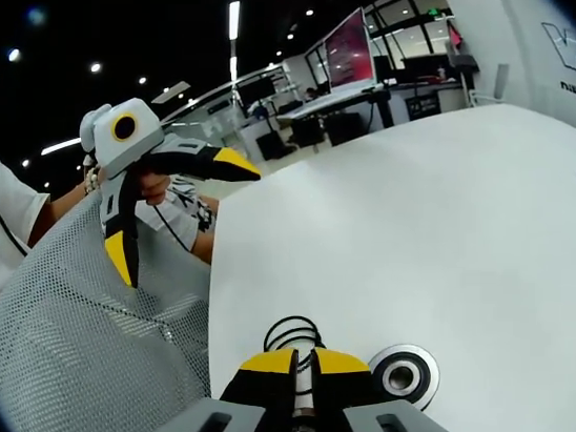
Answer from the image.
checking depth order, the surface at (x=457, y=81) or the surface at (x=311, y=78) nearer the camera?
The surface at (x=457, y=81).
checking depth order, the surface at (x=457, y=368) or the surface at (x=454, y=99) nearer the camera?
The surface at (x=457, y=368).
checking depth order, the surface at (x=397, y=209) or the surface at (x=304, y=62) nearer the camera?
The surface at (x=397, y=209).
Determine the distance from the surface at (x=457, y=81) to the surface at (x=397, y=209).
~2.03 m.
